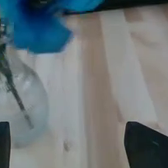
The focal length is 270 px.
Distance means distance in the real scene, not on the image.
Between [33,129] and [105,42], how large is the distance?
22.0cm

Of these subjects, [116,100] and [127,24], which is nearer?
[116,100]

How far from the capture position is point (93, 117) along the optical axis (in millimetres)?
321

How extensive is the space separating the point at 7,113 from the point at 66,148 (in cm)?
7.6

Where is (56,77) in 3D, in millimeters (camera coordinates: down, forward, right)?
(-9, 385, -41)

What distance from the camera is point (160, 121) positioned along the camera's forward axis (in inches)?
12.22

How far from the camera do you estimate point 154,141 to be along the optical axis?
0.089 m

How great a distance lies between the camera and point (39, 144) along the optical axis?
0.294 meters

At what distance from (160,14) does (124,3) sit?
2.84 inches

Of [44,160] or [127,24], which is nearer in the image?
[44,160]

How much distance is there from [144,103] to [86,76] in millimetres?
91

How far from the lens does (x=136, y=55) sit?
1.349 ft

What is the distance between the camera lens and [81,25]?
500 millimetres

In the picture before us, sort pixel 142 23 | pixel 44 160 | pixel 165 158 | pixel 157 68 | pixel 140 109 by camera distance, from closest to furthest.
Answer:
pixel 165 158 < pixel 44 160 < pixel 140 109 < pixel 157 68 < pixel 142 23

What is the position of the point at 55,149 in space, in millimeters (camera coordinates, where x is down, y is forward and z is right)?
(71, 287, -32)

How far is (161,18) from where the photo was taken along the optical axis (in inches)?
19.34

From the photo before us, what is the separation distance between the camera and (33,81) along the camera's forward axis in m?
0.266
